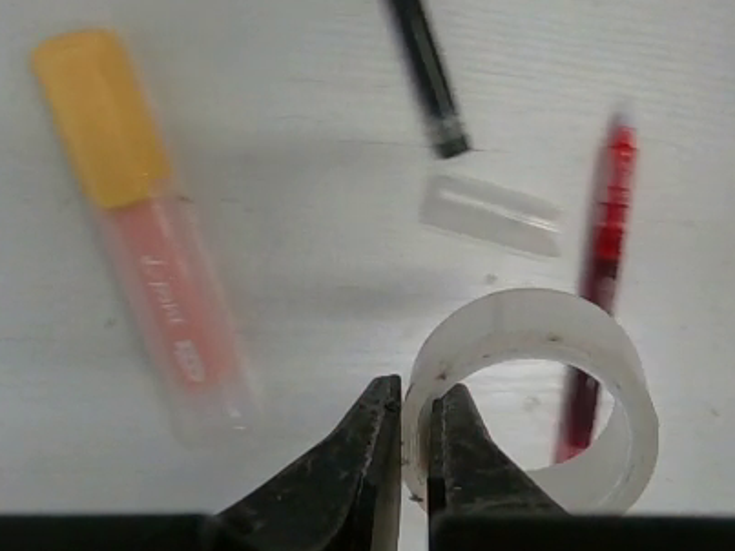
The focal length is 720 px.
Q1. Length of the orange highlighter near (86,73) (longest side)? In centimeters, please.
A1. 11.7 centimetres

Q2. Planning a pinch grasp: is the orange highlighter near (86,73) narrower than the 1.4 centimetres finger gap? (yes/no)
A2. No

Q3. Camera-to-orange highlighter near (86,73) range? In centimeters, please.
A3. 18.0 centimetres

